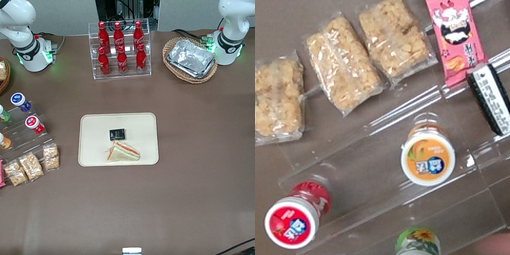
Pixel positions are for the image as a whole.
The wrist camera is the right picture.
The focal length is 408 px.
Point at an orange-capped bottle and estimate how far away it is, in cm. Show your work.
Location: (429, 160)
Endpoints: (402, 163), (449, 140)
Span in pixels = √((449 − 402)² + (163 − 140)²) = 52 px
Physical span ≈ 5.3 cm
Distance from the camera = focal length × physical span / span in pixels = 408 × 5.3 / 52 = 41.6 cm
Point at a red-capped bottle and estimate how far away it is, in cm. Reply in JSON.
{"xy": [292, 220], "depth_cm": 43.3}
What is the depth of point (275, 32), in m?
0.541
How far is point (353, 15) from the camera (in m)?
0.532
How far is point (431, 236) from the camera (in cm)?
44.0
